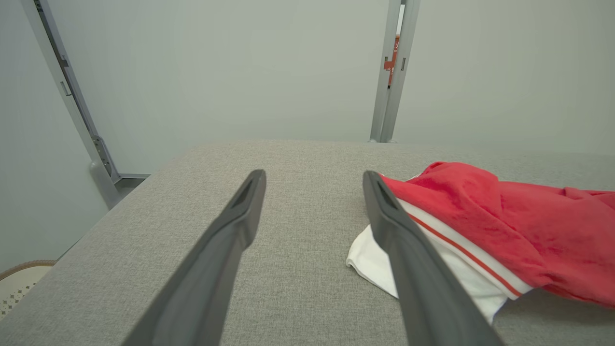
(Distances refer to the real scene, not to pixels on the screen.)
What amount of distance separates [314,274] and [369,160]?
0.772 feet

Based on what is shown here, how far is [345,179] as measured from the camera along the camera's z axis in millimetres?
349

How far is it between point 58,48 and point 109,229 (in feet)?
2.605

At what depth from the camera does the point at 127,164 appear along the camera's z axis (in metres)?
0.896

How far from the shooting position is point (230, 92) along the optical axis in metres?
0.736

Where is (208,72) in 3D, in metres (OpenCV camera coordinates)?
(-0.305, -0.310, 0.707)

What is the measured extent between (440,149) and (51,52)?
0.900 meters

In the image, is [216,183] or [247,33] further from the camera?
[247,33]

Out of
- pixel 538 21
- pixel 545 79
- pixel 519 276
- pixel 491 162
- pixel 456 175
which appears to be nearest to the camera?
pixel 519 276

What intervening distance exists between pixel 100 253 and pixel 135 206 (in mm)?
85

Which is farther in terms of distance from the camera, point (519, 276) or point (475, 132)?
point (475, 132)

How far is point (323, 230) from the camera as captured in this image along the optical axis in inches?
10.46

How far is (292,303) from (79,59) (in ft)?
3.215

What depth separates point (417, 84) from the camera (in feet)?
2.313

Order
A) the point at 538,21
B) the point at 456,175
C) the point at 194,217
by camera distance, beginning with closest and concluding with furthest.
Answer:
1. the point at 456,175
2. the point at 194,217
3. the point at 538,21

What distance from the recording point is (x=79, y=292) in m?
0.208

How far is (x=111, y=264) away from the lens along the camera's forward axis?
23.5 centimetres

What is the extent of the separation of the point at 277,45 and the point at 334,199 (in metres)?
0.549

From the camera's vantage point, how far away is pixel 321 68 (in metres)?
0.690

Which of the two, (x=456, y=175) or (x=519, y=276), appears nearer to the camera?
(x=519, y=276)

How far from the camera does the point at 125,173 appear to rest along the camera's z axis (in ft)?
3.005

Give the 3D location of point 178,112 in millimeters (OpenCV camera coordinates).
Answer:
(-434, -205, 777)

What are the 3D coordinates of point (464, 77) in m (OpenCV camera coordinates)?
(0.475, -0.289, 0.686)
